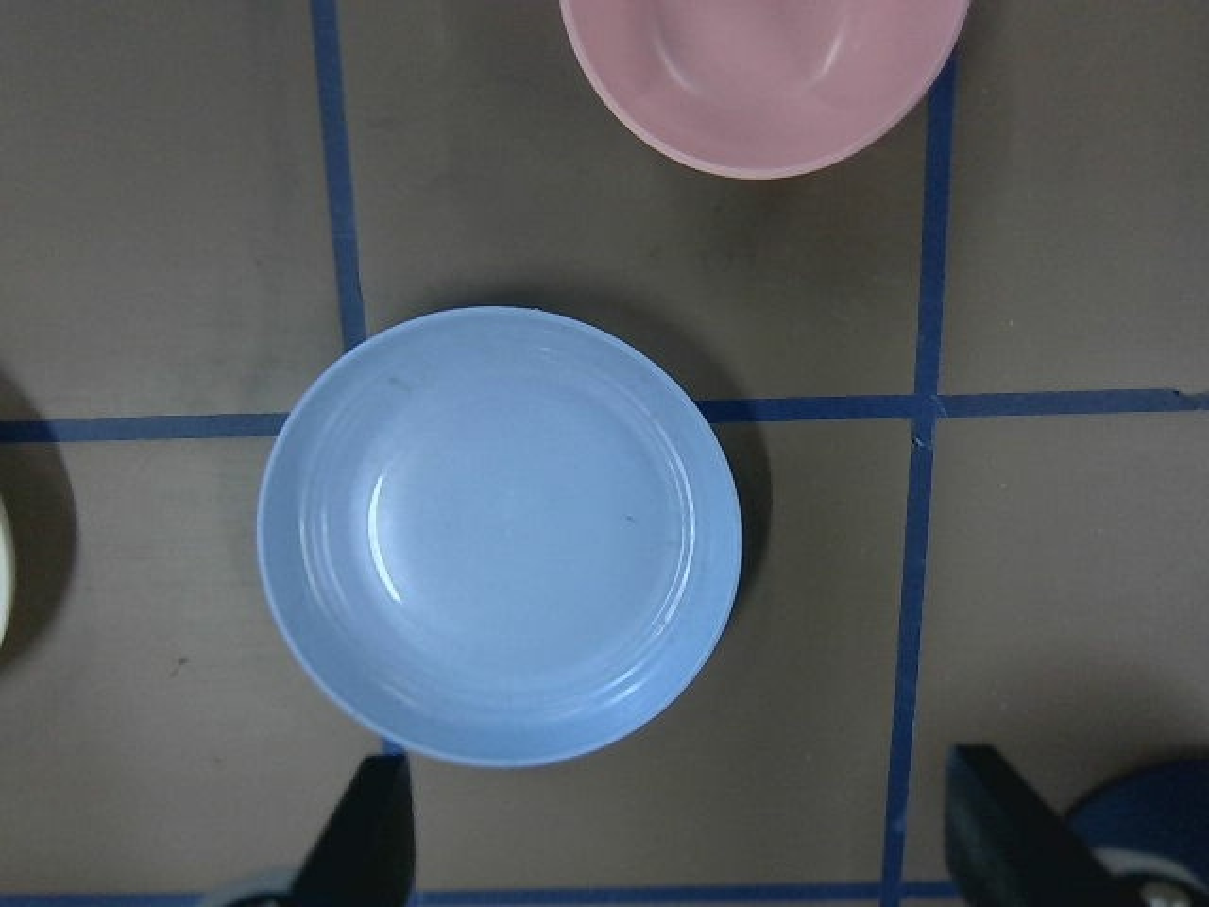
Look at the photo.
If the robot picked up the blue plate at 501,537, which horizontal direction would it need to carry it to reach the pink plate at 752,89?
Answer:
right
Fingers open to 20 inches. Is the blue plate at 501,537 too wide for them?
Answer:
no
Assuming the blue plate at 501,537 stays put, should the pink plate at 752,89 be carried down or up in the picture to reach it?
Answer:
down
